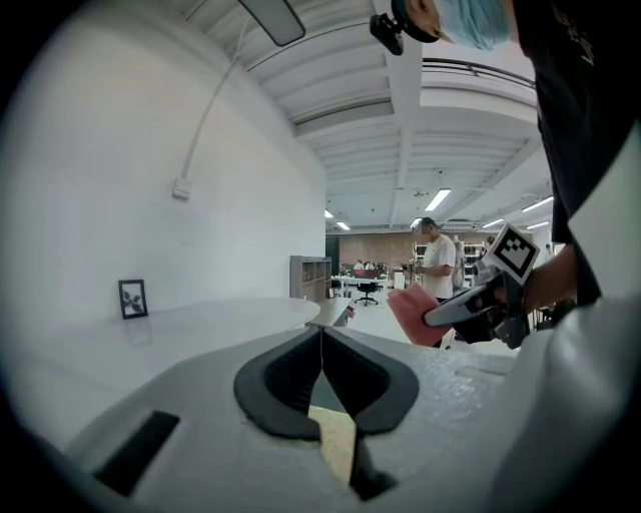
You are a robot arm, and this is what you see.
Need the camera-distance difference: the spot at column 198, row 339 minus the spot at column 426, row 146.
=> Looks like -1.29 meters.
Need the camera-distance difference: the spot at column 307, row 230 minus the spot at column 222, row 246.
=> Looks like 1.05 meters.
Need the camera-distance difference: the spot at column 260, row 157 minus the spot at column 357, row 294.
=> Looks like -3.66 meters.
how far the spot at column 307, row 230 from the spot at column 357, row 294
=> My estimate is 3.55 meters.
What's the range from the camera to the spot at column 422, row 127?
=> Its depth is about 1.33 meters.
